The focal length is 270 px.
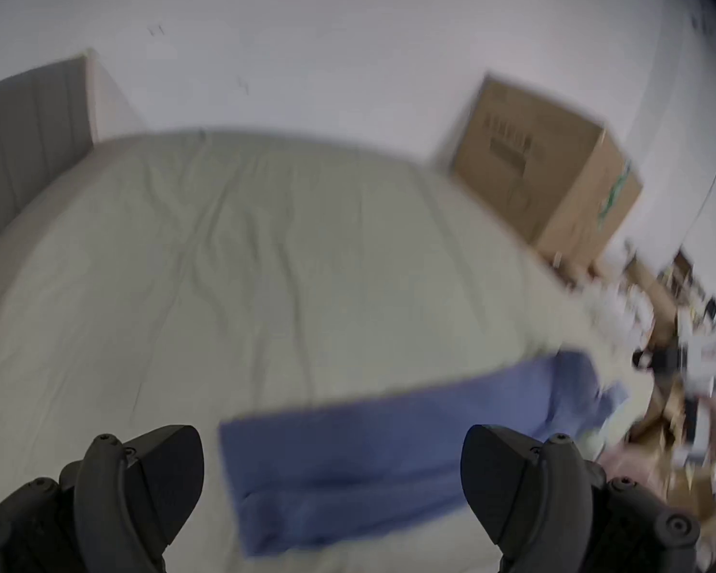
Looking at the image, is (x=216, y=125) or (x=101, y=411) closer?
(x=101, y=411)

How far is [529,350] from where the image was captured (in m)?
0.510

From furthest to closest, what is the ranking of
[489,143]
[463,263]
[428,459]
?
1. [489,143]
2. [463,263]
3. [428,459]

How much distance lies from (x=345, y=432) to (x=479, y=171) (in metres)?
1.104

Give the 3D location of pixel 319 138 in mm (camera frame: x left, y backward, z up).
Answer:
(140, -970, 581)

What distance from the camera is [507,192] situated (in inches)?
34.59

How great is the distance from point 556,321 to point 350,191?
0.704 metres

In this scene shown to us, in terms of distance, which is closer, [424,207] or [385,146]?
[424,207]

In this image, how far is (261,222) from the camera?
1.593 ft

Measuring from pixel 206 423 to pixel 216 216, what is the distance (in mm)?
375

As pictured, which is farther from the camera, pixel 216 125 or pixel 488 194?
pixel 488 194

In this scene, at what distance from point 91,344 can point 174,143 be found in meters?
0.747

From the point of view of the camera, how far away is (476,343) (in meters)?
0.458

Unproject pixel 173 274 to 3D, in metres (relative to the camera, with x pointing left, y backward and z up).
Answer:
(0.261, -0.332, 0.021)

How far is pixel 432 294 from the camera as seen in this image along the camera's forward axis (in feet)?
1.672

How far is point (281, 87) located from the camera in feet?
2.586

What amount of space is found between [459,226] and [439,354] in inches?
22.40

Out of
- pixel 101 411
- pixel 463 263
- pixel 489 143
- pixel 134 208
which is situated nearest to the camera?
pixel 101 411

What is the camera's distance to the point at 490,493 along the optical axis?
0.067m

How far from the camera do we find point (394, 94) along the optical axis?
90.7cm

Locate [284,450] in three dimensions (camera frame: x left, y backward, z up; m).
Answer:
(0.071, -0.234, -0.164)

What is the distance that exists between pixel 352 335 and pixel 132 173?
0.660m

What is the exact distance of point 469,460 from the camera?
0.087m
